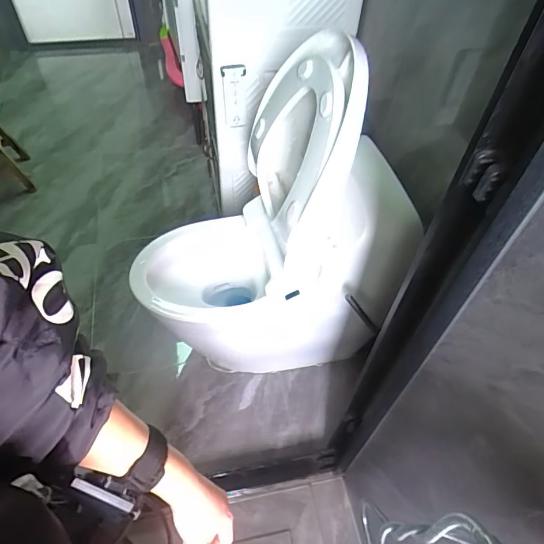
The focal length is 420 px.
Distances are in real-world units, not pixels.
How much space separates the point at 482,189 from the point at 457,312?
0.172 metres

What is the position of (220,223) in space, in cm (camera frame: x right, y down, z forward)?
(-15.0, -14.0, 121.9)

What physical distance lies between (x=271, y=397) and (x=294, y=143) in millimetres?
763

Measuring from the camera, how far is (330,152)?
2.461ft

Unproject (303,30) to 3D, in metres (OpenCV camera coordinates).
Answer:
(0.090, -0.682, 1.183)

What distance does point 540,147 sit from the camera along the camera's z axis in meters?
0.324

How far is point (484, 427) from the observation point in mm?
500

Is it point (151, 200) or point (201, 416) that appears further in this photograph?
point (151, 200)

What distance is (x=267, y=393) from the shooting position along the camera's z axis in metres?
1.312

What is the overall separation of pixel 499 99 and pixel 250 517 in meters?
1.111

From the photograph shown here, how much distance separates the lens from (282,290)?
1032 millimetres

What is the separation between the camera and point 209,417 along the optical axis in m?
1.248

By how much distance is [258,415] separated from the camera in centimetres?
127.3

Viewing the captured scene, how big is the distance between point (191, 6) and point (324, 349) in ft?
4.038

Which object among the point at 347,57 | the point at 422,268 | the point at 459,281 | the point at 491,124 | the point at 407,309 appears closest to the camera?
the point at 491,124

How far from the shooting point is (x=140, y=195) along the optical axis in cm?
178.9

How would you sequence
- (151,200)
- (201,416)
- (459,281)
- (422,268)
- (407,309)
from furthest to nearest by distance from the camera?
(151,200) > (201,416) > (407,309) > (422,268) > (459,281)

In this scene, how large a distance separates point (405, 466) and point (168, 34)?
217.5 centimetres

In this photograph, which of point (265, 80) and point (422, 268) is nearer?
point (422, 268)

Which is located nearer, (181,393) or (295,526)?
(295,526)

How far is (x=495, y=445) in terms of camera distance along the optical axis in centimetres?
48.3

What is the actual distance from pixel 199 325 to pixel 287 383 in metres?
0.429

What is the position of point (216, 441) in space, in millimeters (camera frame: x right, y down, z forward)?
(-163, 497, 1233)
